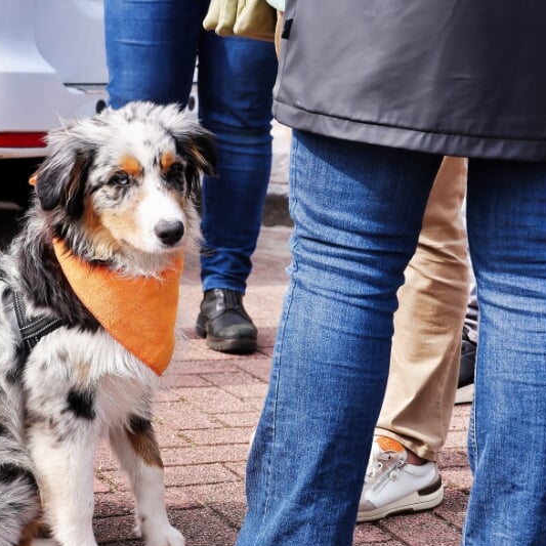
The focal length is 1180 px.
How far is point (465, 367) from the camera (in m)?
4.867
